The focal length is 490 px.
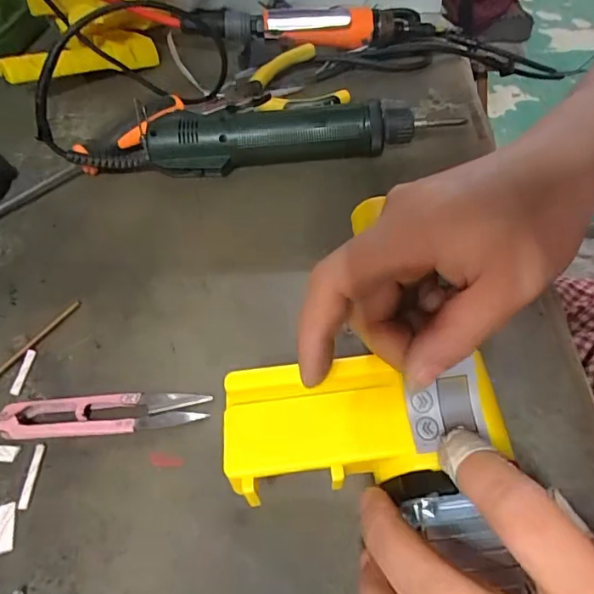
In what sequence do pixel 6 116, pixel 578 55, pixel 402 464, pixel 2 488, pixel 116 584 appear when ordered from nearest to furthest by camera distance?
pixel 402 464
pixel 116 584
pixel 2 488
pixel 6 116
pixel 578 55

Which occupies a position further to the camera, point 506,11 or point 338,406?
point 506,11

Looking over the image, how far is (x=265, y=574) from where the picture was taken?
0.21m

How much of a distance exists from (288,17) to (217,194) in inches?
9.38

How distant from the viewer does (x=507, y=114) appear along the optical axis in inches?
65.22

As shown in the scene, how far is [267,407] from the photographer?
8.07 inches

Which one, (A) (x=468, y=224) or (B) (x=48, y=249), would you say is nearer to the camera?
(A) (x=468, y=224)

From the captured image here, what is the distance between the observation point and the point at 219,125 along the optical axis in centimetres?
36.6

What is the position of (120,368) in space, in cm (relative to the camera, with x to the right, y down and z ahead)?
(-9.9, 3.9, 28.3)

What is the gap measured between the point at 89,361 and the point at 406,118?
28.3cm

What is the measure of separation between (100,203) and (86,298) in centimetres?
9.8

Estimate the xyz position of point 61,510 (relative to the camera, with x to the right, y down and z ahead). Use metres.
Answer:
(-0.108, 0.097, 0.239)

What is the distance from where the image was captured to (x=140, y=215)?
0.37 metres

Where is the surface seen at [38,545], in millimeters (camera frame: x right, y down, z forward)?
(-113, 108, 231)

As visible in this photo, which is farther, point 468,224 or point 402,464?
point 402,464

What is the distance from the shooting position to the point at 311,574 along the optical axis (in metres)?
0.21

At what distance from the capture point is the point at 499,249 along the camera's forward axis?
164 millimetres

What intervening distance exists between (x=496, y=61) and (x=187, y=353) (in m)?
0.47

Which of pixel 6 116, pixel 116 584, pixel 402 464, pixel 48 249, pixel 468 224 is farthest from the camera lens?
pixel 6 116

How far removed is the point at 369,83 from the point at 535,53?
6.152 feet

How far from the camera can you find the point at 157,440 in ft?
0.83

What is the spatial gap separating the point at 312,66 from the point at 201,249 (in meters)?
0.26

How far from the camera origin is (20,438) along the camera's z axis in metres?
0.26
